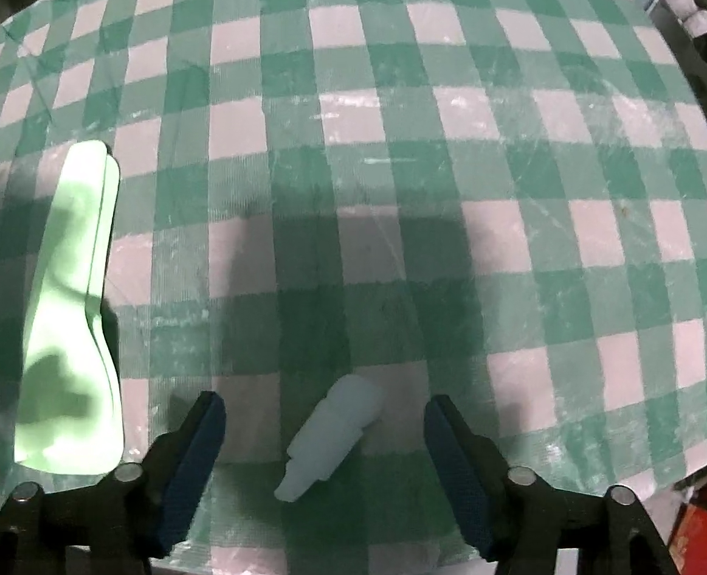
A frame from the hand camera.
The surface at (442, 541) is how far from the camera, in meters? 0.114 m.
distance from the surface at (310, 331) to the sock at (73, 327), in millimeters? 105 mm.
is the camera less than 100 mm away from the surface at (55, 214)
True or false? False.
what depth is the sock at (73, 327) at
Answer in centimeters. 12.9 cm.
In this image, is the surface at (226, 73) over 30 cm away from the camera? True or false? False.
